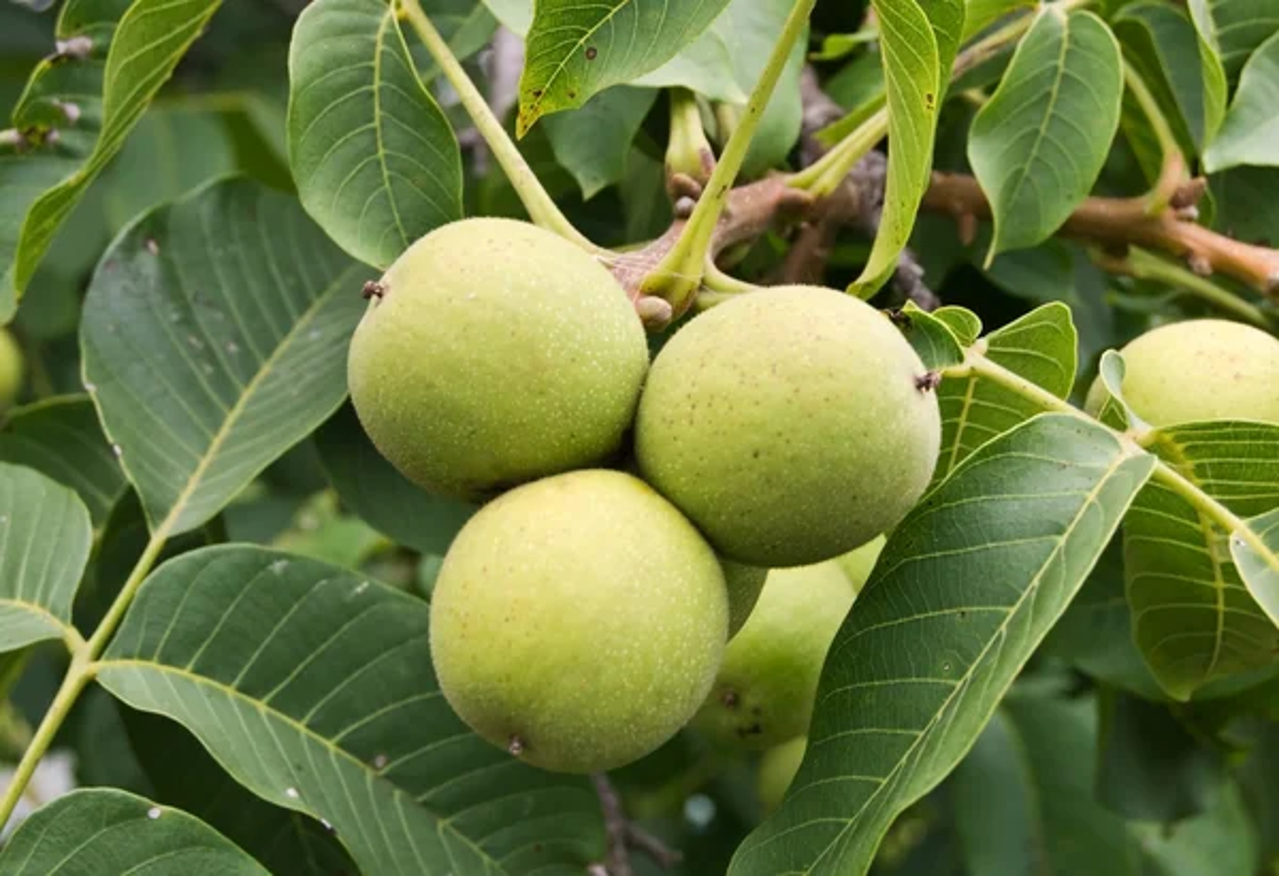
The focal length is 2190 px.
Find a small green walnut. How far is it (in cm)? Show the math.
Location: (789, 425)
Edge pixels: (636, 425), (941, 427)
Apparent span = √((941 - 636)² + (427 - 425)²) = 305 px
Physical span ≈ 4.7 cm
Depth = focal length · physical span / apparent span = 2190 · 4.7 / 305 = 33.7 cm
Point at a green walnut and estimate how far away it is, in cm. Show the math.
Location: (578, 621)
Edge pixels: (484, 738), (670, 504)
Apparent span = √((670 - 484)² + (738 - 504)²) = 299 px
Physical span ≈ 4.6 cm
Depth = focal length · physical span / apparent span = 2190 · 4.6 / 299 = 33.7 cm
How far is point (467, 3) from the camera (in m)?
0.461
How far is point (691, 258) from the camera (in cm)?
37.6
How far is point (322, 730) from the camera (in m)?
0.397
